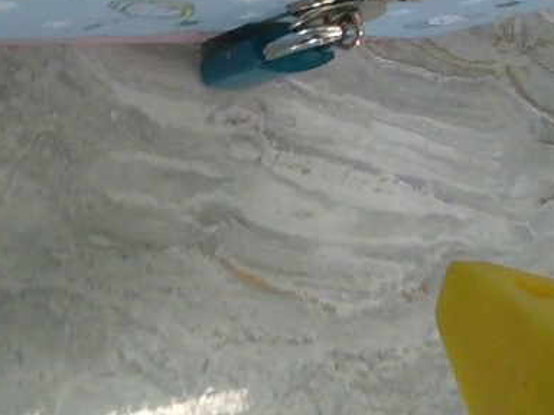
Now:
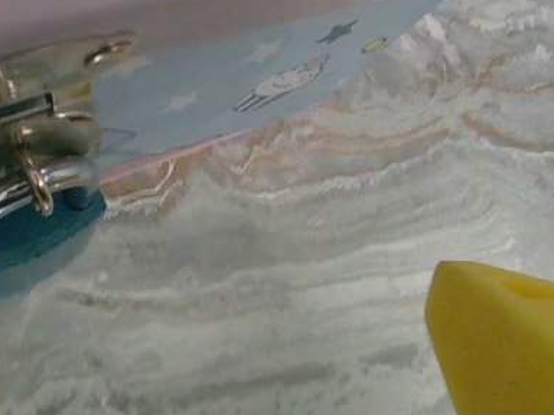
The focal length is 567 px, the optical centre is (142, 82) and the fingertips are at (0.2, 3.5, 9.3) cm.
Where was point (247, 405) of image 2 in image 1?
[330, 167]
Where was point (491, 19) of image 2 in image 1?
[551, 14]
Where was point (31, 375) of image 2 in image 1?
[228, 99]
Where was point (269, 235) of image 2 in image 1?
[373, 82]
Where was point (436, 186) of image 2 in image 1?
[473, 101]
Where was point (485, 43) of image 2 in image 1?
[540, 28]
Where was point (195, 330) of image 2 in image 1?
[317, 115]
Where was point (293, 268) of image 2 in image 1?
[379, 108]
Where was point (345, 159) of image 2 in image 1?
[430, 59]
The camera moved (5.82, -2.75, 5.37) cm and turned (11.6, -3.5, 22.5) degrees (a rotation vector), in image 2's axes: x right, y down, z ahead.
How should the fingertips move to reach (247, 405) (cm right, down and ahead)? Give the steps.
In image 1: (330, 167)
Lens distortion: small
With the camera's turn undone = (330, 167) rotated by (-11.6, 3.5, -22.5) degrees = (419, 198)
Shift in y = 198 - 405 = -207 px
Pixels from centre = 198 - 82 = 116 px
Depth = (focal length × move down - pixels from centre × move ahead) / shift = (567 × (-2.75) - 116 × 5.37) / (-207) = (-1559.25 - 622.92) / (-207) = -2182.17 / (-207) = 10.5 cm
Right of the camera = (x - centre x) × depth / focal length = (247 - 142) × 10.5 / 567 = 1.9 cm
Down from the camera = (y - centre y) × depth / focal length = (405 - 82) × 10.5 / 567 = 6.0 cm
From the fingertips = (right, down, depth) - fingertips = (1.9, 6.0, 10.5) - (0.2, 3.5, 9.3) = (1.7, 2.5, 1.2) cm
If I closed now, would that point be between the fingertips? no
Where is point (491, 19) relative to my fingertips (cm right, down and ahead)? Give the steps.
In image 1: (551, 14)
Lens distortion: small
With the camera's turn undone = (551, 14) rotated by (-11.6, 3.5, -22.5) degrees = (554, -34)
Shift in x = 554 - 491 = 63 px
Pixels from centre = 554 - 142 = 412 px
Depth = (focal length × move right - pixels from centre × move ahead) / shift = (567 × 5.82 - 412 × 5.37) / 63 = (3299.94 - 2212.44) / 63 = 1087.5 / 63 = 17.3 cm
Right of the camera ≈ 10.8 cm
Down from the camera ≈ -1.9 cm
From the fingertips = (right, down, depth) - fingertips = (10.8, -1.9, 17.3) - (0.2, 3.5, 9.3) = (10.6, -5.4, 8.0) cm
If I closed now, would that point be between the fingertips? no
